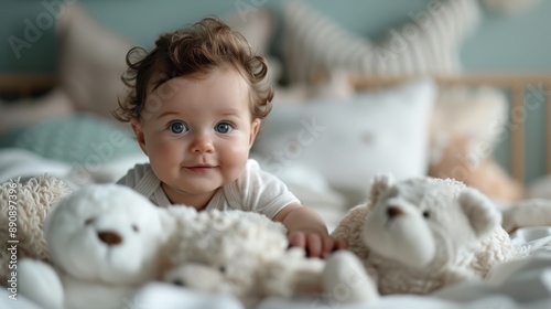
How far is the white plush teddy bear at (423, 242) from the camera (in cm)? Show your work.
Edges: (332, 234), (509, 235)
Actual size: about 17.5 cm
Size in pixels = sqrt((509 - 332)^2 + (235 - 234)^2) = 177 px
Focal length: about 700 px
Depth = focal length * actual size / size in pixels = 700 * 17.5 / 177 = 69.2 cm
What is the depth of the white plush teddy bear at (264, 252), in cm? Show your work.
Edges: (161, 265), (374, 284)
Actual size: about 19.5 cm
Size in pixels = sqrt((374 - 161)^2 + (284 - 265)^2) = 214 px
Depth = focal length * actual size / size in pixels = 700 * 19.5 / 214 = 63.8 cm
